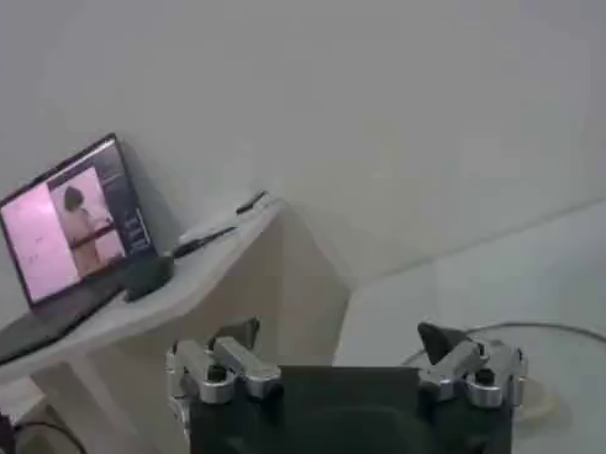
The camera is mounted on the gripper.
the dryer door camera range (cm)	not visible
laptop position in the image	(64, 222)
